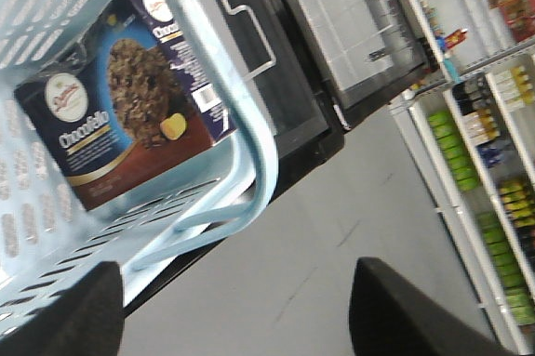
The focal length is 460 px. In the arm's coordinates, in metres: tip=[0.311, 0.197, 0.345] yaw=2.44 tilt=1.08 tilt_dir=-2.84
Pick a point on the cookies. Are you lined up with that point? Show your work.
Cookies: at (121, 112)
Spot straight below the gripper: left of the picture
Error right in the picture ~ 0.062 m
Error up in the picture ~ 0.170 m
Picture right, in the arm's axes = (cos(yaw), sin(yaw)) = (cos(2.44), sin(2.44)) = (-0.764, 0.645)
Picture up, in the arm's axes = (-sin(yaw), cos(yaw)) = (-0.645, -0.764)
Move = error right * picture right + error up * picture up = 0.062 * (-0.764, 0.645) + 0.170 * (-0.645, -0.764) = (-0.157, -0.090) m
Goal = tip + move = (0.311, 0.197) + (-0.157, -0.090) = (0.154, 0.107) m
Length of the move = sqrt((-0.157)**2 + (-0.090)**2) = 0.181 m
Lined up (within 0.02 m)? 0.181 >= 0.02, so no
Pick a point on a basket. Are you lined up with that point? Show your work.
Basket: at (265, 159)
Spot straight below the gripper: left of the picture
Error right in the picture ~ 0.045 m
Error up in the picture ~ 0.067 m
Picture right, in the arm's axes = (cos(yaw), sin(yaw)) = (cos(2.44), sin(2.44)) = (-0.764, 0.645)
Picture up, in the arm's axes = (-sin(yaw), cos(yaw)) = (-0.645, -0.764)
Move = error right * picture right + error up * picture up = 0.045 * (-0.764, 0.645) + 0.067 * (-0.645, -0.764) = (-0.078, -0.022) m
Goal = tip + move = (0.311, 0.197) + (-0.078, -0.022) = (0.233, 0.175) m
Length of the move = sqrt((-0.078)**2 + (-0.022)**2) = 0.081 m
Lined up (within 0.02 m)? 0.081 >= 0.02, so no
